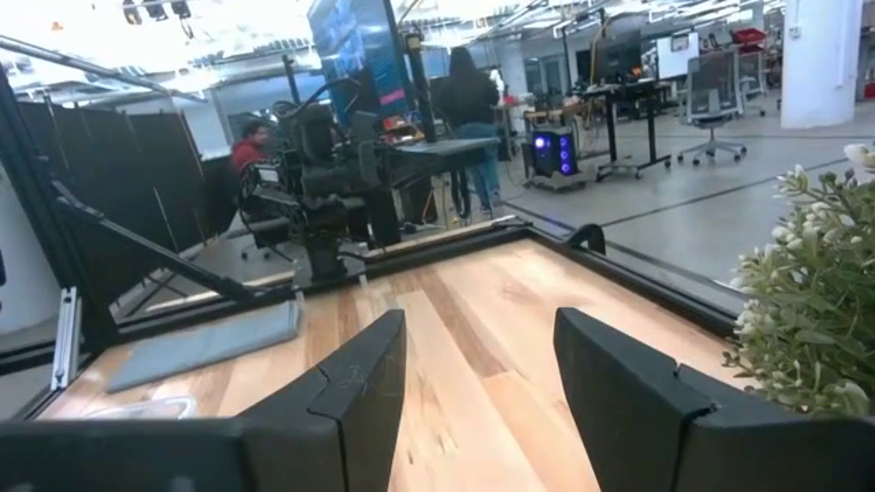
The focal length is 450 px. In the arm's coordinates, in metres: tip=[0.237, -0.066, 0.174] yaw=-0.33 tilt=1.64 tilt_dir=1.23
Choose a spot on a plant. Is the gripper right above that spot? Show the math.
Plant: pixel (820, 301)
Going straight down, the gripper lands: below the picture
Offset right in the picture ≈ 0.123 m
Offset up in the picture ≈ 0.045 m
Picture right, in the arm's axes = (cos(yaw), sin(yaw)) = (cos(-0.33), sin(-0.33)) = (0.946, -0.324)
Picture up, in the arm's axes = (-sin(yaw), cos(yaw)) = (0.324, 0.946)
Move = offset right * picture right + offset up * picture up = 0.123 * (0.946, -0.324) + 0.045 * (0.324, 0.946) = (0.131, 0.003) m
Target = tip + move = (0.237, -0.066) + (0.131, 0.003) = (0.368, -0.063) m
Length of the move = sqrt(0.131^2 + 0.003^2) = 0.131 m
Lined up (within 0.02 m)? 0.131 >= 0.02, so no
